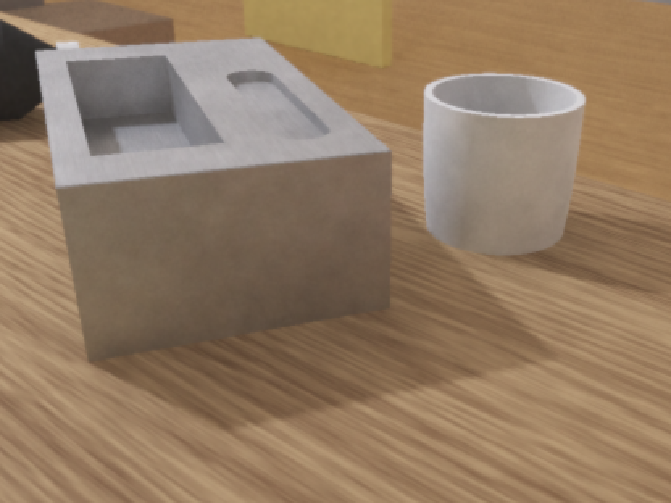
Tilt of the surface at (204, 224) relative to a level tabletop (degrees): 90°
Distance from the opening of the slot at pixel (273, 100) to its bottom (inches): 0.2 inches
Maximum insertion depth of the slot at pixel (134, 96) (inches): 1.2 inches
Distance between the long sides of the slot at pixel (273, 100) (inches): 0.9 inches
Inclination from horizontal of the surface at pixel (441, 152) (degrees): 89°
